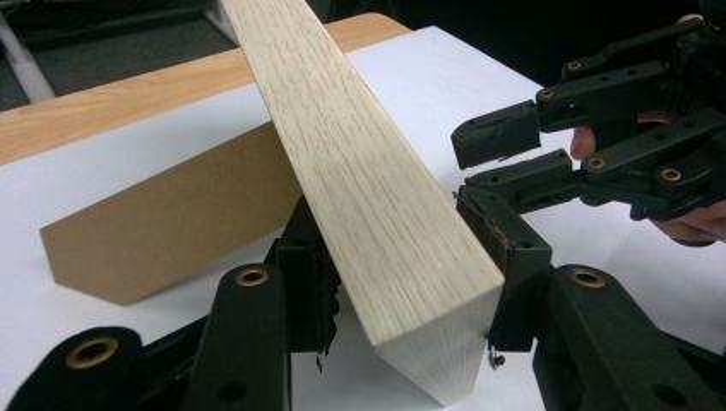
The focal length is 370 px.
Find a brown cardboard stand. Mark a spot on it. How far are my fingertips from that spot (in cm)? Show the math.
Where the fingertips would meet: at (394, 230), depth ≈ 11.4 cm
Brown cardboard stand: at (161, 223), depth ≈ 21.1 cm
Forward = object depth - fingertip depth = 21.1 - 11.4 = 9.7 cm
Right of the fingertips ≈ -12.4 cm
Down from the fingertips ≈ 0.3 cm
Distance = sqrt(forward^2 + right^2 + down^2) = sqrt(9.7^2 + (-12.4)^2 + 0.3^2) = 15.7 cm
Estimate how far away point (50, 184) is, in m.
0.272
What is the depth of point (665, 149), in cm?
13.0
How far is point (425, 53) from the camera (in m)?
0.484
